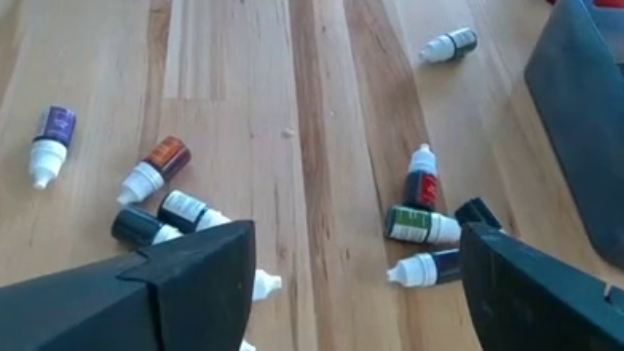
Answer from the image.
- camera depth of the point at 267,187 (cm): 30.8
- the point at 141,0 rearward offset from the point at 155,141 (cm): 6.1
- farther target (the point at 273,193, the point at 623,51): point at 623,51
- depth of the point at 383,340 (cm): 26.9
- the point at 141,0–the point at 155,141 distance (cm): 12.7
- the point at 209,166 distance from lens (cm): 30.9
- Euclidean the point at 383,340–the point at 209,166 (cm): 13.9
